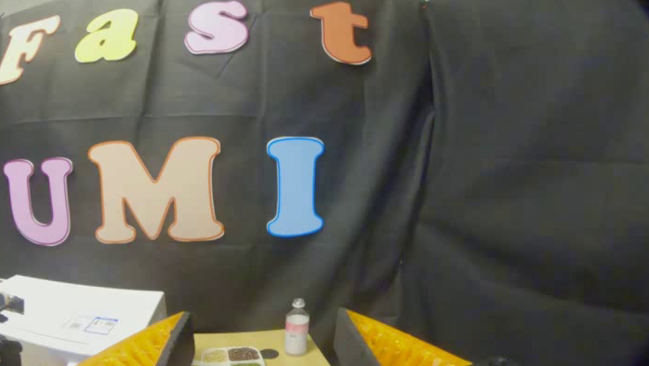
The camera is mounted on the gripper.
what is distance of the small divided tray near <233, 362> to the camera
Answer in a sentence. That's 591 mm.
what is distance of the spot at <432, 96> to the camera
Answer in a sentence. That's 879 mm.
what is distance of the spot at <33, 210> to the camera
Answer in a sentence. That's 559 mm.
